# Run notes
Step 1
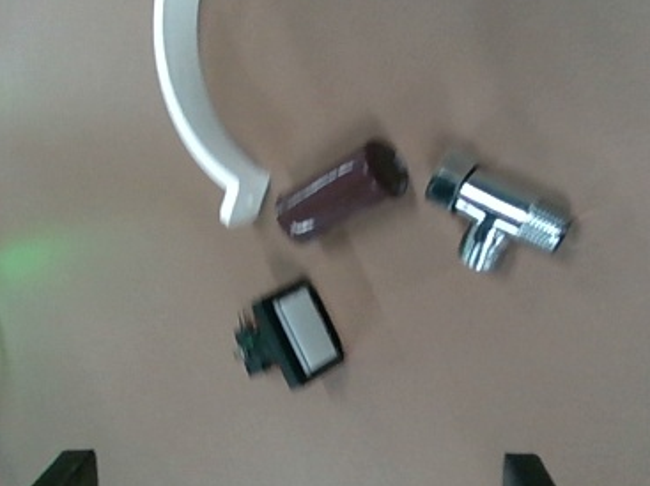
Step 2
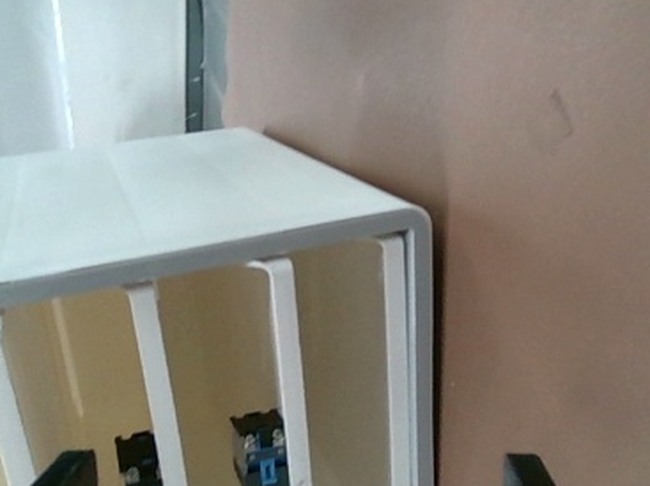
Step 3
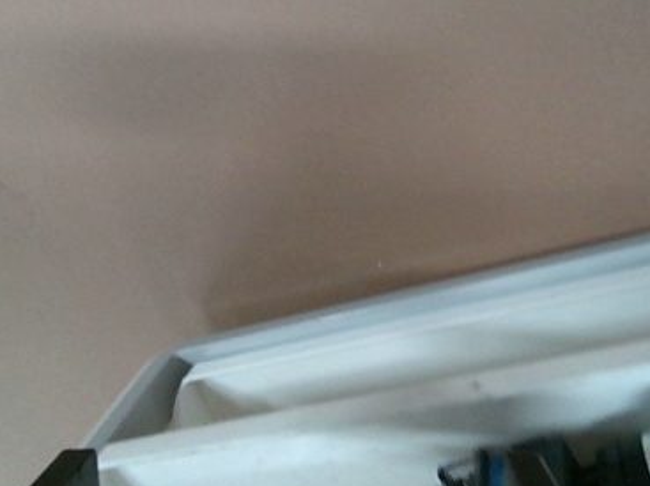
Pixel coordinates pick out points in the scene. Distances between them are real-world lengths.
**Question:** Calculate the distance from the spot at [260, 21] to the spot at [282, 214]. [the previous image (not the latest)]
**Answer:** Somewhere around 33.2 centimeters.

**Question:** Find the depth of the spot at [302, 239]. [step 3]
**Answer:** About 28.6 centimeters from the camera.

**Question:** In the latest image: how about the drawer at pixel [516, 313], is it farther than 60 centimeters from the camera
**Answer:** no

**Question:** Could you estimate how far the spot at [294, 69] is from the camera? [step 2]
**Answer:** It's roughly 56.5 centimeters from the lens.

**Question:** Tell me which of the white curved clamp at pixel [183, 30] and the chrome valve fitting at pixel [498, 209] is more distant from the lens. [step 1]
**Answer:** It would be the white curved clamp.

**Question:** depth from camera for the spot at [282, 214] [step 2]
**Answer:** It's about 36.6 centimeters away.

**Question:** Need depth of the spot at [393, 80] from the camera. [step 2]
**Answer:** I'd say 40.5 centimeters.

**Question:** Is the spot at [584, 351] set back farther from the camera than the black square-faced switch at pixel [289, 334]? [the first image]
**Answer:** no

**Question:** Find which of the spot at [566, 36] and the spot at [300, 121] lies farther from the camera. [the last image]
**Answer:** The spot at [300, 121], I'd say.

